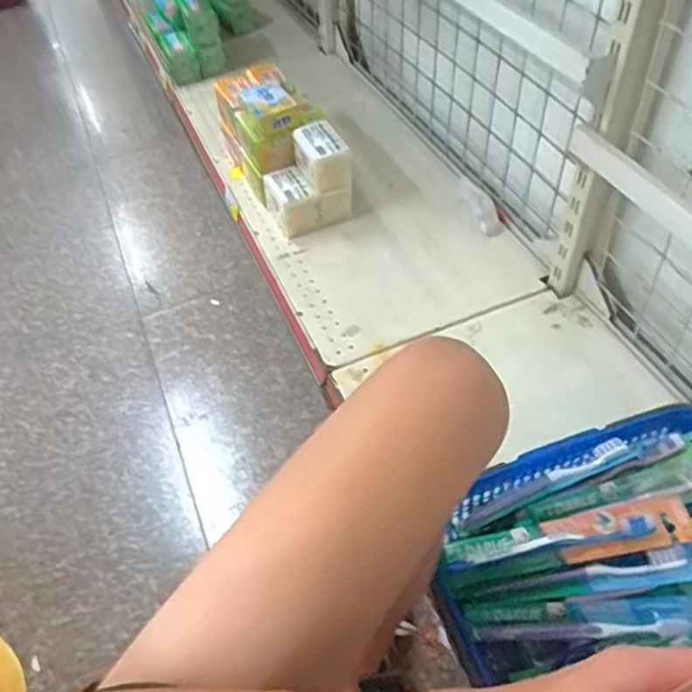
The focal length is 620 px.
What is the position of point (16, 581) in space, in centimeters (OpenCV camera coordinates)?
(-47.5, 33.9, 90.0)

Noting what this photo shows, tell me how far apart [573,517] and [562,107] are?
0.559 metres

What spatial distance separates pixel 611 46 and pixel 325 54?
0.971m

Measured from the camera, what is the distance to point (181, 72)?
1.444 metres

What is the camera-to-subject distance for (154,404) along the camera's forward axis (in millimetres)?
1085

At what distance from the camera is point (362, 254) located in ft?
3.348

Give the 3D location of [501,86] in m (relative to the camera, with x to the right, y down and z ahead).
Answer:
(0.239, -0.401, 0.965)

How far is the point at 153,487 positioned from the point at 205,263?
551mm

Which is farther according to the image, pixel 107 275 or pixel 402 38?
pixel 107 275

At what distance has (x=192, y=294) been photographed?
4.161 ft

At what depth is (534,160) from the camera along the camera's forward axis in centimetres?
94.3

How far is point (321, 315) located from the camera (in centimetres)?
93.3

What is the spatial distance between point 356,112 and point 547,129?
0.536 meters

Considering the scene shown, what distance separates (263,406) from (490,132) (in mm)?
591

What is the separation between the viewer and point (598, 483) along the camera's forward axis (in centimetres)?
62.0

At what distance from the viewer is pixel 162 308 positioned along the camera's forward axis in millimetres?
1269

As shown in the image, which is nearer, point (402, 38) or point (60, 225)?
point (402, 38)

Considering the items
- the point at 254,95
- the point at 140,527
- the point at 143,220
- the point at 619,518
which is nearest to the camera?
the point at 619,518

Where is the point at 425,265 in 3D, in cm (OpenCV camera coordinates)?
(12.4, -12.7, 98.0)

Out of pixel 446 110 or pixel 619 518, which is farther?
pixel 446 110

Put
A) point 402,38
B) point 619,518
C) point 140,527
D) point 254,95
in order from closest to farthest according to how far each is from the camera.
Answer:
point 619,518 < point 140,527 < point 254,95 < point 402,38

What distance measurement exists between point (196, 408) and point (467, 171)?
2.049 ft

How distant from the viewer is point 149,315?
1258 millimetres
